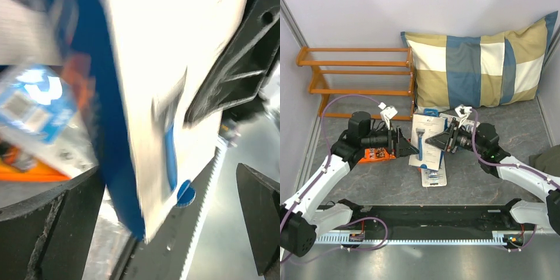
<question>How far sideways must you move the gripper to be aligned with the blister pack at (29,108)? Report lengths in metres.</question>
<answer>0.162 m to the left</answer>
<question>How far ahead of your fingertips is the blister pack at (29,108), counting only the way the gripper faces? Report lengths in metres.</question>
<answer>~0.114 m</answer>
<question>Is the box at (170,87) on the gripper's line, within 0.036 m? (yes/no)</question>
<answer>no</answer>
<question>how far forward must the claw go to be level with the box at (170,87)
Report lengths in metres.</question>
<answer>~0.015 m</answer>
